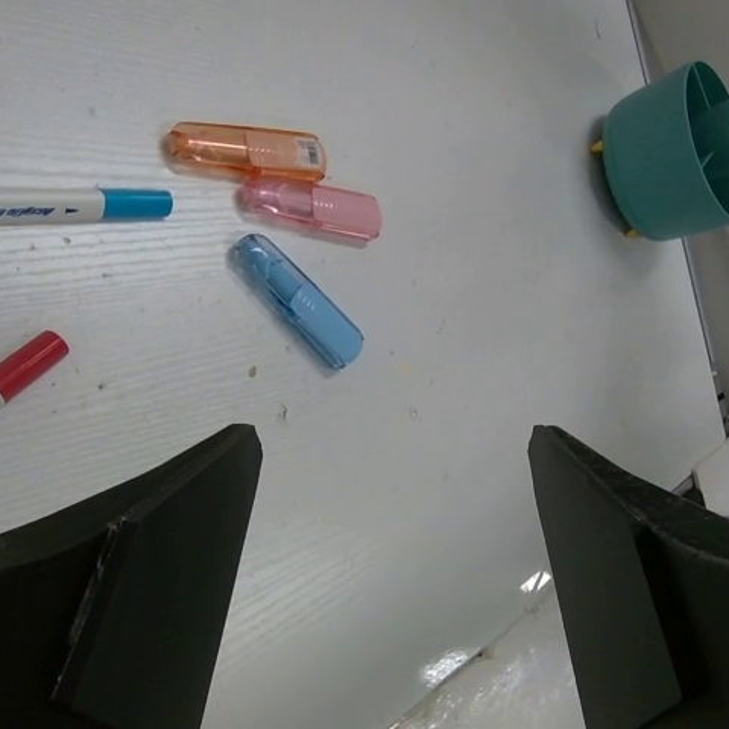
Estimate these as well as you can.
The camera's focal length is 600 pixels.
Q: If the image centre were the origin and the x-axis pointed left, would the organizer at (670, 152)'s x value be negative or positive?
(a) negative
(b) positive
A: a
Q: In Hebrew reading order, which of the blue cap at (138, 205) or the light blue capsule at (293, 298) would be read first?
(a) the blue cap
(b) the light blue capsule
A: b
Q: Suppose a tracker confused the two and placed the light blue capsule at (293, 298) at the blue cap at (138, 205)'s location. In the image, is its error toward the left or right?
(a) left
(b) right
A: a
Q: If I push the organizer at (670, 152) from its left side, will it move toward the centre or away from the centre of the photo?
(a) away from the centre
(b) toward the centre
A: a
